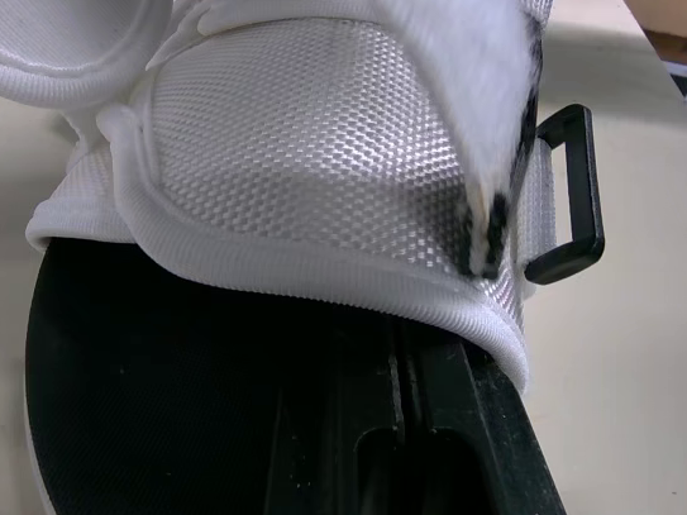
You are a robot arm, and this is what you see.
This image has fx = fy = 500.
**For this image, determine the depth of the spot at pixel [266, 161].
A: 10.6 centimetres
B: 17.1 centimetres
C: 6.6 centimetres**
C

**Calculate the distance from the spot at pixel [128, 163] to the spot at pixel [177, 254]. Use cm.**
1.9 centimetres.

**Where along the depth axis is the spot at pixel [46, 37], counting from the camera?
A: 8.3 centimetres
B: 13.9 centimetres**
A

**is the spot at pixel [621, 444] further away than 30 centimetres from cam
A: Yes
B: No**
B

